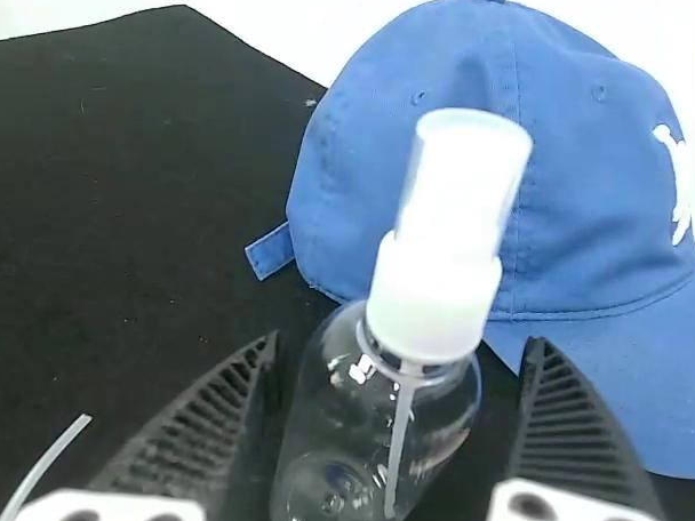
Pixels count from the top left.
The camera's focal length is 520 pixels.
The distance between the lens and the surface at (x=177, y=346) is 0.21m.
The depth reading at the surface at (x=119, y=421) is 0.18m.
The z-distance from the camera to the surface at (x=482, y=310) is 0.11m.
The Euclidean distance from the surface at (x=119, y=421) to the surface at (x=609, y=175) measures 0.20m.
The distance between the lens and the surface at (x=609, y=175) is 0.20m.
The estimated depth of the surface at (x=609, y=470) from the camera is 0.08m.
